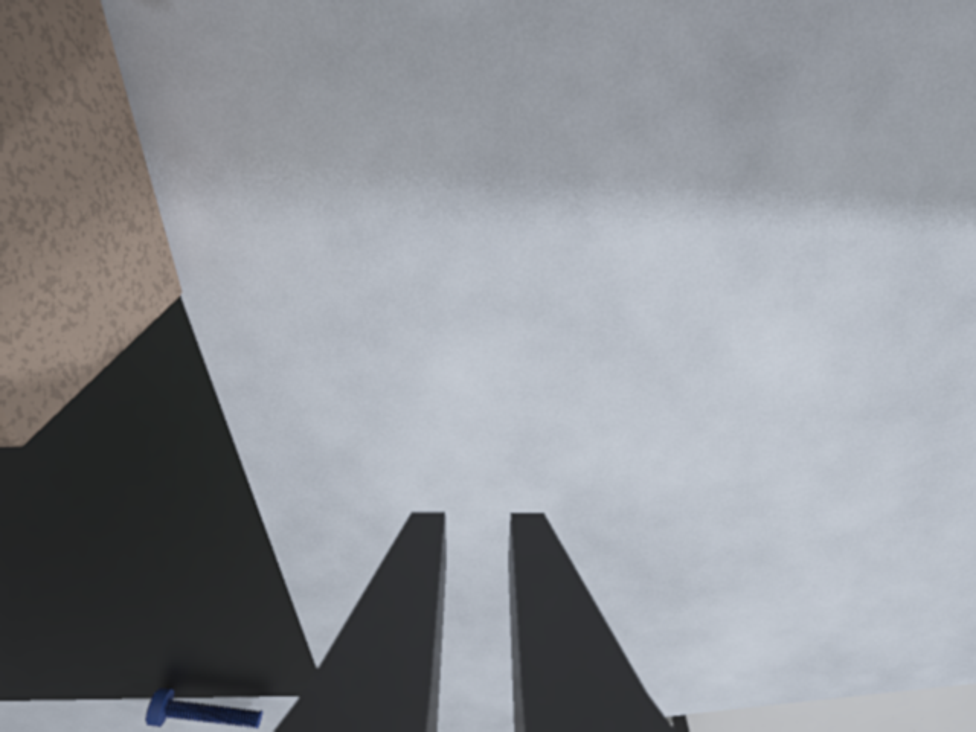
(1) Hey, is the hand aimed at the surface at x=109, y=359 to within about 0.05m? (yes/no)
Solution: No
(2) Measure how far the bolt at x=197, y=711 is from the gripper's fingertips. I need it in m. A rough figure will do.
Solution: 0.25m
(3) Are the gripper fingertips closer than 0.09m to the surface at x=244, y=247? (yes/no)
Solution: No
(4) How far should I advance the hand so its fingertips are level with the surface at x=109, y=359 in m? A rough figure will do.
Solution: 0.05m
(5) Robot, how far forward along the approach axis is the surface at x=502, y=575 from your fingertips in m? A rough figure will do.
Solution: 0.08m
